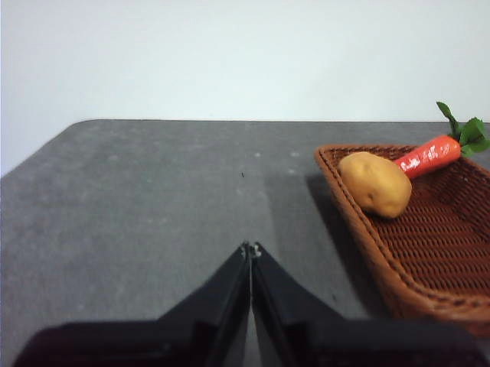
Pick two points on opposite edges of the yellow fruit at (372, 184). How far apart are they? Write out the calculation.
Real size ≈ 7.9 cm
Edge pixels: (339, 172), (409, 197)
Apparent size = √((409 - 339)² + (197 - 172)²) = 74 px
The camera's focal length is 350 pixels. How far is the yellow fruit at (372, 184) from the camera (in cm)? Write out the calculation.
Depth = focal length · real size / apparent size = 350 · 7.9 / 74 = 37.4 cm
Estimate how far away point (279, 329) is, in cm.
7.7
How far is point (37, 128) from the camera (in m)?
0.733
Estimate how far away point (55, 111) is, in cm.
71.8
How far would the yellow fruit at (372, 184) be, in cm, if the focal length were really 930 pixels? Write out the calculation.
Depth = focal length · real size / apparent size = 930 · 7.9 / 74 = 99.3 cm
